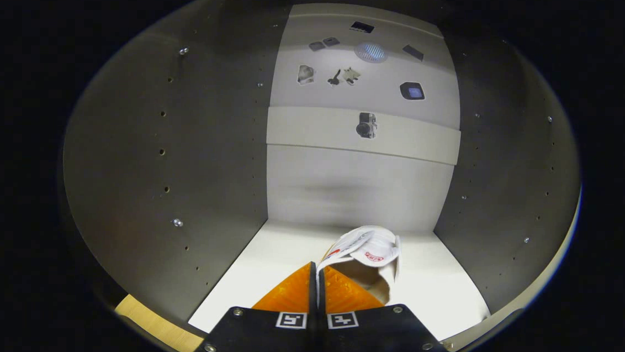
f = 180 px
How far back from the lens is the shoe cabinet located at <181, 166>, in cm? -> 12.2
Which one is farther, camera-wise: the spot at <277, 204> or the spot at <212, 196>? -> spot at <277, 204>
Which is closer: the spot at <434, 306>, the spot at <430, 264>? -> spot at <434, 306>
